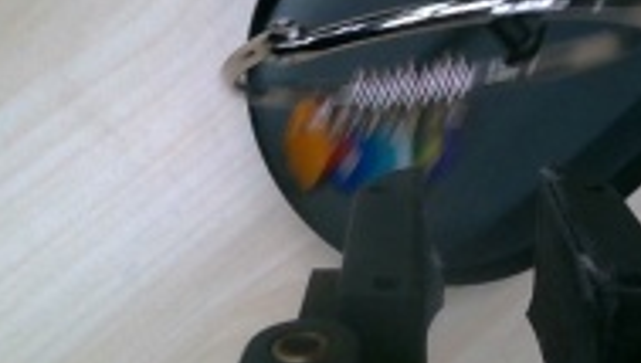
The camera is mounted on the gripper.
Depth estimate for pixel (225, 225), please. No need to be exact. About 291 millimetres
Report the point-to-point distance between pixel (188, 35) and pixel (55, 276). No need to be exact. About 104 millimetres
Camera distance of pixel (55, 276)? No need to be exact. About 291 millimetres
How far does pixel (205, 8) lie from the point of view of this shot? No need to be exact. About 288 millimetres
